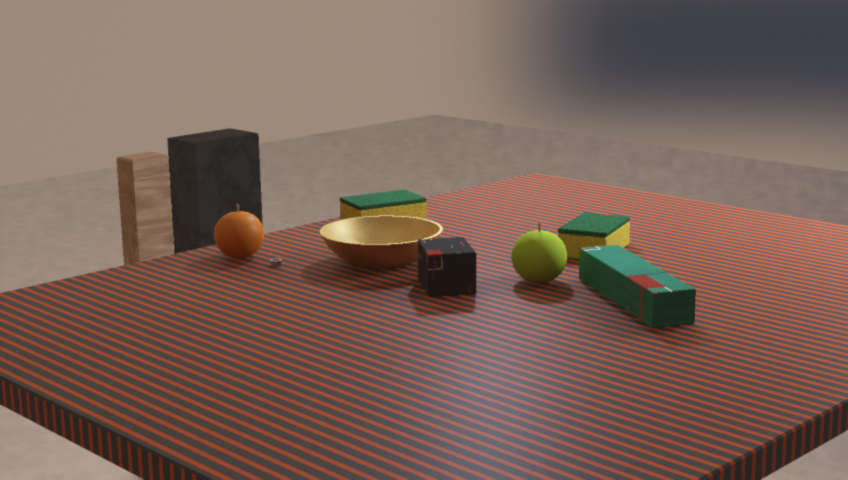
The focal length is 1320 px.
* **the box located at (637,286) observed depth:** 4.4 feet
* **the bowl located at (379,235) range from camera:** 5.3 feet
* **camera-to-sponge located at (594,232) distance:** 5.1 feet
